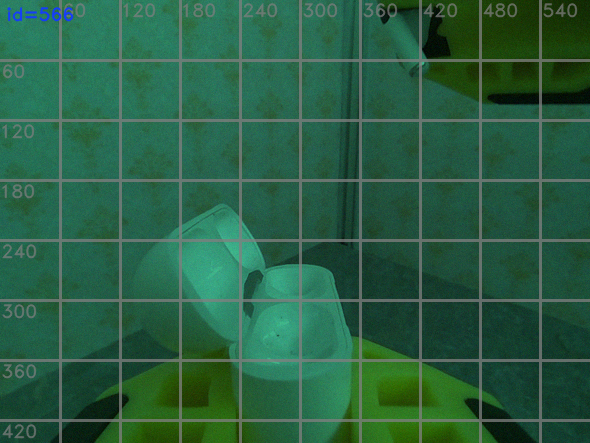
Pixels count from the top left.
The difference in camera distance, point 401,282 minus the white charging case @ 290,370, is 564 mm.
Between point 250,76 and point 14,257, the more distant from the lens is point 250,76.
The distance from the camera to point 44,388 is 411 mm.
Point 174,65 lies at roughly 458 mm from the camera.
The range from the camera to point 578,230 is 530 mm.
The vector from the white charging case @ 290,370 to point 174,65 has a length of 483 mm.
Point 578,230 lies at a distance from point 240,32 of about 572 mm.
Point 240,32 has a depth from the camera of 516 mm.
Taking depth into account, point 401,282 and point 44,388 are 522 mm apart.
